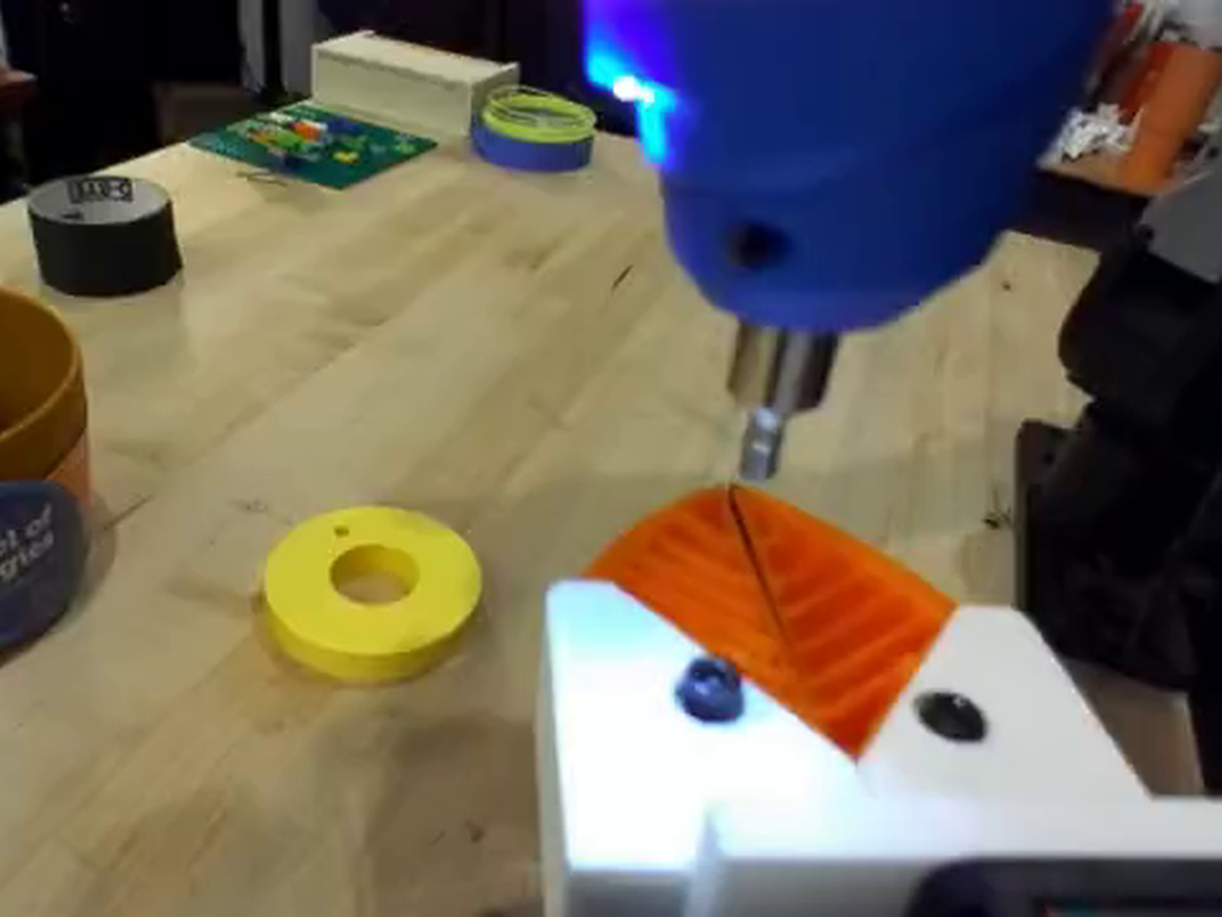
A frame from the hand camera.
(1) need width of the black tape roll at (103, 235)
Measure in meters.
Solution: It's about 0.084 m across.
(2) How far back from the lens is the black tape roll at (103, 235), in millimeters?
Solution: Close to 570 mm.
